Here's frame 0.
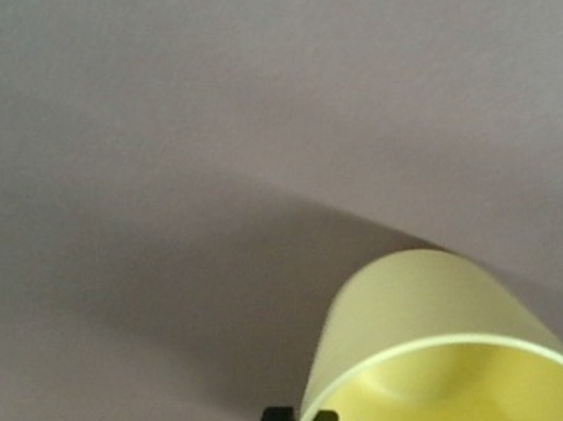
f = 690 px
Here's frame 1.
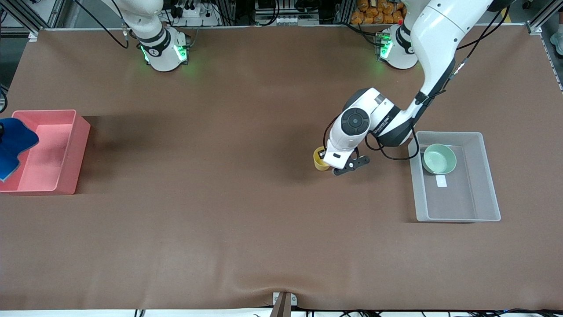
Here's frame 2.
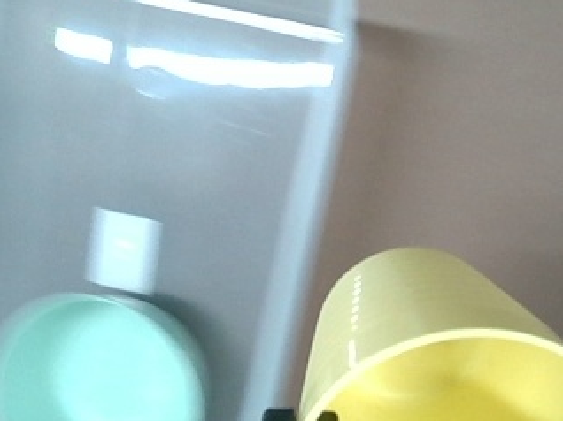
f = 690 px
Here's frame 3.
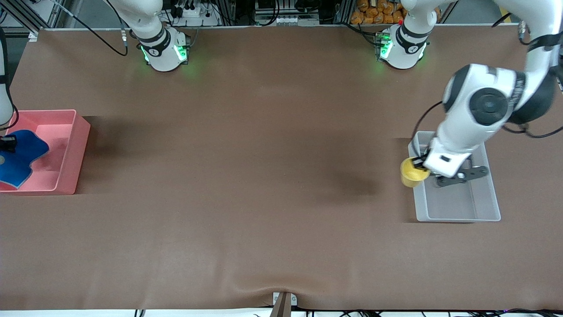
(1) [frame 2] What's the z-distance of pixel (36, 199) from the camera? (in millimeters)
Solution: Around 429mm.
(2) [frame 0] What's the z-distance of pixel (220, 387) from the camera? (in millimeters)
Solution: Around 226mm.
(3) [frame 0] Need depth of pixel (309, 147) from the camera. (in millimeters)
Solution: Around 200mm.
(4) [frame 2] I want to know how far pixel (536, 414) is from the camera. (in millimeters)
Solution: Around 187mm.
